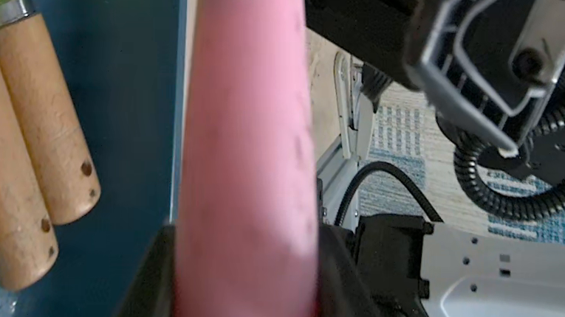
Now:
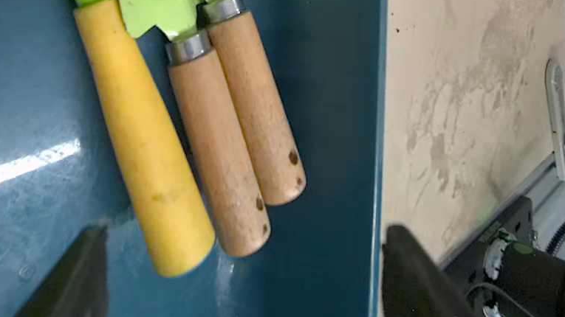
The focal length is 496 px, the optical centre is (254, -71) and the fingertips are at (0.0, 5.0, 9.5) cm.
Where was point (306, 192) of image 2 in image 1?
[100, 204]
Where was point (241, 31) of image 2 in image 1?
[29, 35]
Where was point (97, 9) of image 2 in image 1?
out of view
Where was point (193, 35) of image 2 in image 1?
out of view
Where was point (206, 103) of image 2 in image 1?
out of view
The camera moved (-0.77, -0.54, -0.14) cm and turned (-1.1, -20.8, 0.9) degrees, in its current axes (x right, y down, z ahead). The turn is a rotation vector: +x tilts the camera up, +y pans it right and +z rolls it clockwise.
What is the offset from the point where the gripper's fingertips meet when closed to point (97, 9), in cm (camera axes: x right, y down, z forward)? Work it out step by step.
Same point in image 1: out of view, so can't triangulate
Depth: about 17.8 cm
Right of the camera: about -5.7 cm
Down from the camera: about 2.7 cm
Offset = (right, down, depth) - fingertips = (-5.7, 2.7, 17.8) - (0.0, 5.0, 9.5) = (-5.7, -2.3, 8.3) cm
Would the fingertips close on that exact spot? no
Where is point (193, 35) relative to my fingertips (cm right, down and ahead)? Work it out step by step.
Same point in image 1: out of view, so can't triangulate
Depth: about 21.2 cm
Right of the camera: about -2.6 cm
Down from the camera: about 4.3 cm
Offset = (right, down, depth) - fingertips = (-2.6, 4.3, 21.2) - (0.0, 5.0, 9.5) = (-2.6, -0.7, 11.7) cm
Would the fingertips close on that exact spot? no
